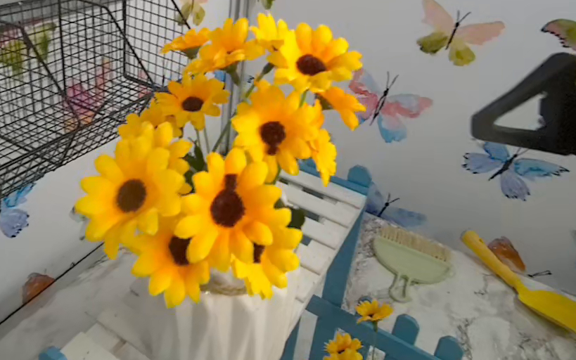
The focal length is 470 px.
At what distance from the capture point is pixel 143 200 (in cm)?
15.8

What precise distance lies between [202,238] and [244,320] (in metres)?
0.098

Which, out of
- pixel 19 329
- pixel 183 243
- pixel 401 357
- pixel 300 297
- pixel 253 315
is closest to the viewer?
pixel 183 243

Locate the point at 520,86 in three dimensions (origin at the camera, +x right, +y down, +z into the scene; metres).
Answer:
(0.145, -0.060, 0.338)

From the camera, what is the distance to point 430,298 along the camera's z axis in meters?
0.794

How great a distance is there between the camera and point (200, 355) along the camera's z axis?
0.260 meters

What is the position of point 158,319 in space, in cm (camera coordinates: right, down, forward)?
(-7.7, 7.6, 27.8)

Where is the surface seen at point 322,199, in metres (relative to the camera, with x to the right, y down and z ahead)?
(0.026, 0.014, 0.445)

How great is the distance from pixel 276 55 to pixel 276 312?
0.447 feet

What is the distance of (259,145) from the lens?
0.686ft

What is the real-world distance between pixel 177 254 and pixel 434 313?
0.651 meters

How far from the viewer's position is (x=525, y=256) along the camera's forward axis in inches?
37.22

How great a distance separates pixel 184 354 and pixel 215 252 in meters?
0.120

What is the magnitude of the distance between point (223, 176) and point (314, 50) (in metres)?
0.070

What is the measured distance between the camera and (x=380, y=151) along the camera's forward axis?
3.193ft

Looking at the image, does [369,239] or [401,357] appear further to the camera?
[369,239]

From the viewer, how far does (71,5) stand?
51.3cm

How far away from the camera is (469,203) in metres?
0.944

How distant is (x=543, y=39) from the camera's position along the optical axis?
30.71 inches

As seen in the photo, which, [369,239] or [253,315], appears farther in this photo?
[369,239]

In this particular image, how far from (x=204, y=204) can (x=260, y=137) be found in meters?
0.058

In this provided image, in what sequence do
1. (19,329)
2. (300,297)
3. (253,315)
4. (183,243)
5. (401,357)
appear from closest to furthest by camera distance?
(183,243) → (253,315) → (300,297) → (401,357) → (19,329)
